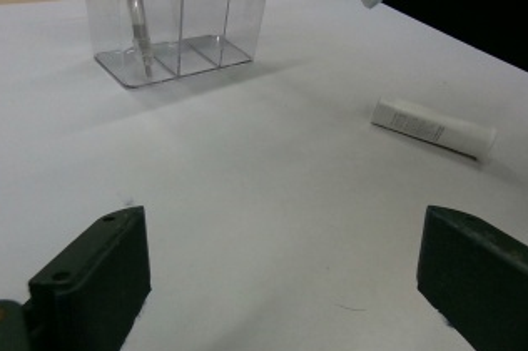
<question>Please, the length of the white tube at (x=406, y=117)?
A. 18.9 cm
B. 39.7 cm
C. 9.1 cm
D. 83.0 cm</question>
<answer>C</answer>
